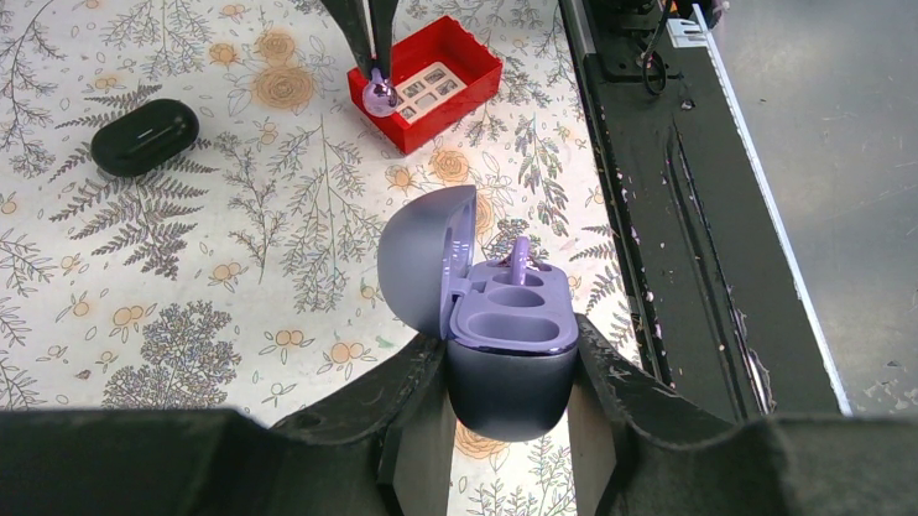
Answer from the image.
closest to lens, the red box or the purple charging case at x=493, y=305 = purple charging case
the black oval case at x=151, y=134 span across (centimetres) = 3.9
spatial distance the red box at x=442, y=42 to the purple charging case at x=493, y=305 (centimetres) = 36.6
